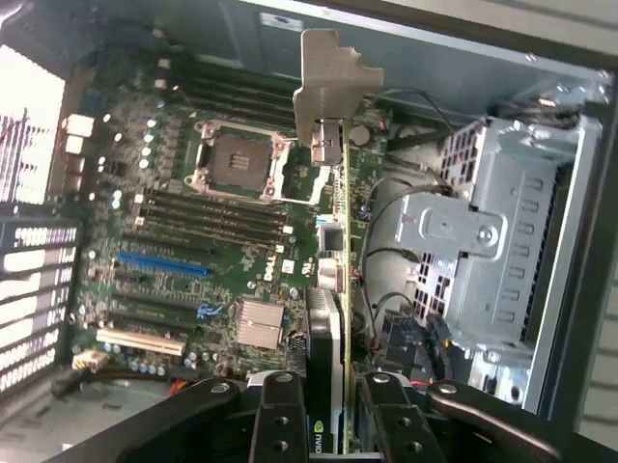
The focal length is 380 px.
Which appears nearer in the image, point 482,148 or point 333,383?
point 333,383

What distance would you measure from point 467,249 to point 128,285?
328 mm

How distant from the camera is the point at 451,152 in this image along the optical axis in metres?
0.38

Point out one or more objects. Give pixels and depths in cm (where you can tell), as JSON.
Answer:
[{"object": "gpu", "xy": [334, 290]}, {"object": "motherboard", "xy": [194, 251], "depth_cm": 38.7}, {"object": "case", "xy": [435, 57], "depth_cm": 26.8}, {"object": "silver drive cage", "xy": [492, 241], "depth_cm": 31.7}, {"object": "CPU socket", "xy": [238, 164], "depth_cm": 38.5}]

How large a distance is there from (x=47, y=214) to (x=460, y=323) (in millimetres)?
377

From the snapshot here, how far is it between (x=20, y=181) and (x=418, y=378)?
0.44 meters

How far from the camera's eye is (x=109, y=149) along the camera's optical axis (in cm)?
38.1

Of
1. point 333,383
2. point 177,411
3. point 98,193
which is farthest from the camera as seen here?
point 98,193

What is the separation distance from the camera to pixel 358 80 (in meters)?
0.12

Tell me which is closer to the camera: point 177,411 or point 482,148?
point 177,411

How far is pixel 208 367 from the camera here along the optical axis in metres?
0.39

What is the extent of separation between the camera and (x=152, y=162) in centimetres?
38.4

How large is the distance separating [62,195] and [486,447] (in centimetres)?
40.0

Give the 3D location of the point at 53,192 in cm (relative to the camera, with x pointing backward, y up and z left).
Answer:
(-35.3, 4.1, 23.9)

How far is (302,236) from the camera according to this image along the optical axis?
0.39 m

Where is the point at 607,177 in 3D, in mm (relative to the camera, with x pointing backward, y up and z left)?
(-247, 38, -197)

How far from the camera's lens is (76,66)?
348mm

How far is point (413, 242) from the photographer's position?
31.7cm
